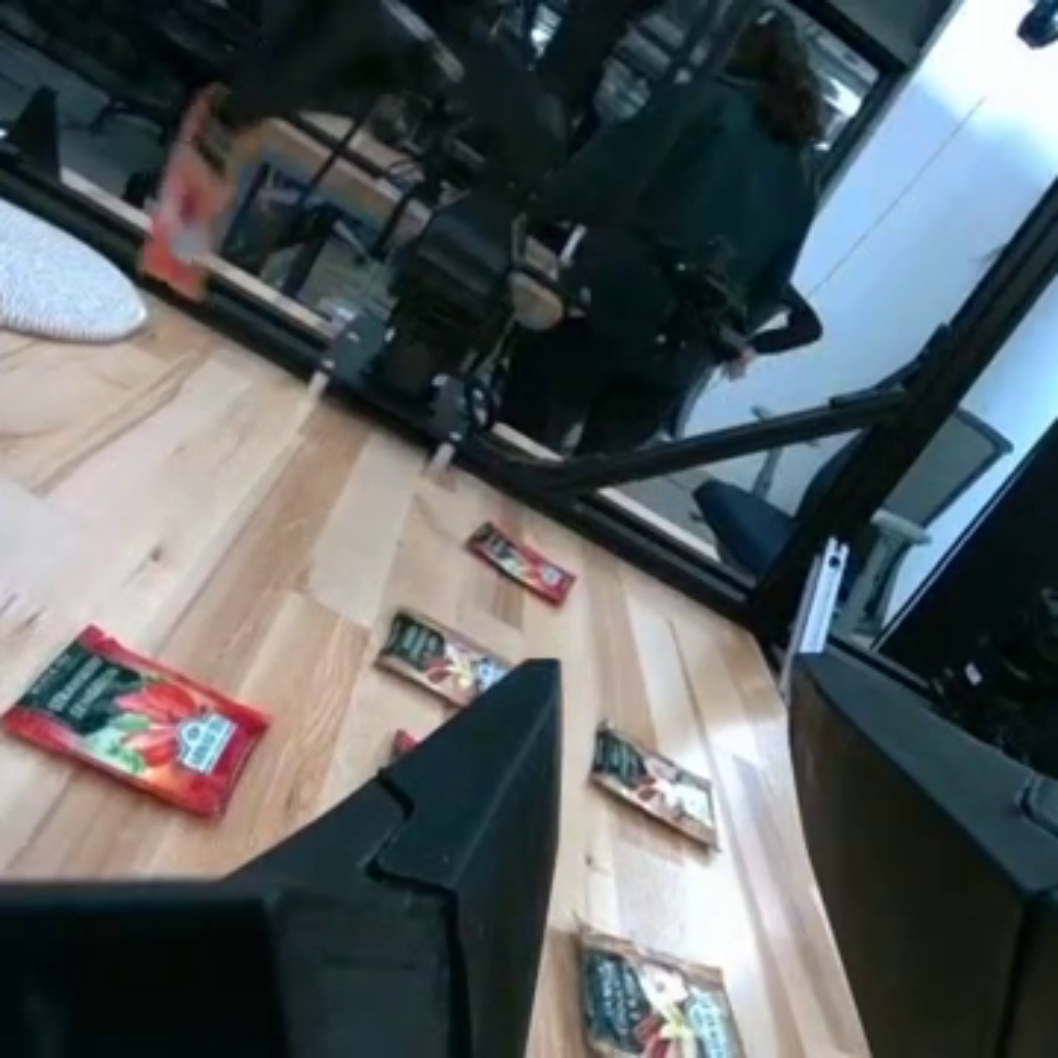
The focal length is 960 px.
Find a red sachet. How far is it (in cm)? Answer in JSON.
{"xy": [110, 706], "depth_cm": 32.7}
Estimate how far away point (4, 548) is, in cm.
37.0
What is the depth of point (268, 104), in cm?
37.7
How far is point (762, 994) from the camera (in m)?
0.406
